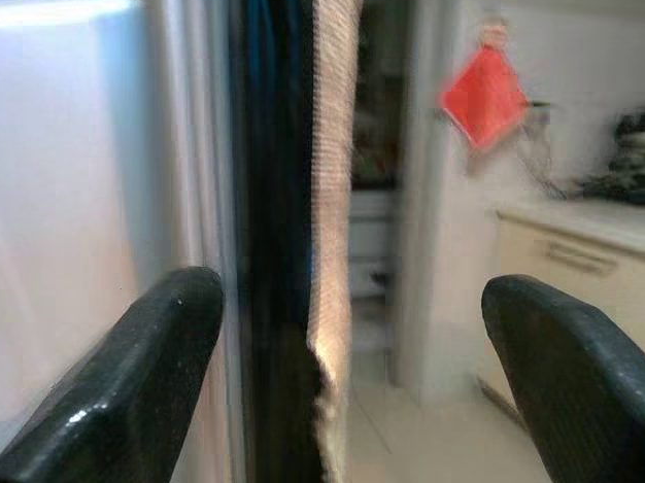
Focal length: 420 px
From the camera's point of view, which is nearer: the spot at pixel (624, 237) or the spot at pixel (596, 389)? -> the spot at pixel (596, 389)
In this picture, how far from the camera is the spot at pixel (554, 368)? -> approx. 7.4 cm
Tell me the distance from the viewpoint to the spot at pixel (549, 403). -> approx. 7.6 cm
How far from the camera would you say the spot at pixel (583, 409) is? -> approx. 6.6 cm
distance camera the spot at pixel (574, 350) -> approx. 6.9 cm
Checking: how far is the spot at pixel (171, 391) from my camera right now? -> approx. 7.1 cm
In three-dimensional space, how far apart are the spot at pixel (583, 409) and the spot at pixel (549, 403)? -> approx. 1.0 cm
